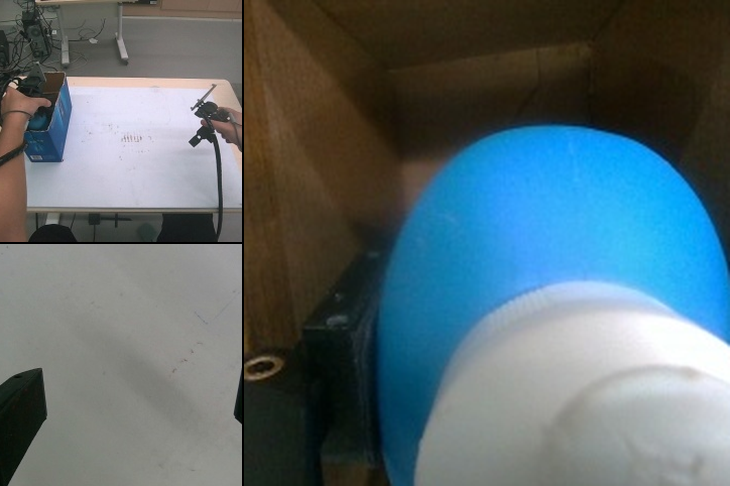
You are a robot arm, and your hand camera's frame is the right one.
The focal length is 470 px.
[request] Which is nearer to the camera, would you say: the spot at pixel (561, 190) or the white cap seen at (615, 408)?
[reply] The white cap seen at (615, 408).
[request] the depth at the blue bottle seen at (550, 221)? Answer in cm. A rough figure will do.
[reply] 7 cm.
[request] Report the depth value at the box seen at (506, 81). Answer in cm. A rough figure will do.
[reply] 22 cm.
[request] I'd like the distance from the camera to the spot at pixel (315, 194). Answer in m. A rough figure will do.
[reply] 0.11 m.
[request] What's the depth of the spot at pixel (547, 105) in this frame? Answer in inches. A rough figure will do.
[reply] 9 in.
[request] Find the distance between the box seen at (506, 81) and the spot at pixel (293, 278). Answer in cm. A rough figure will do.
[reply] 16 cm.
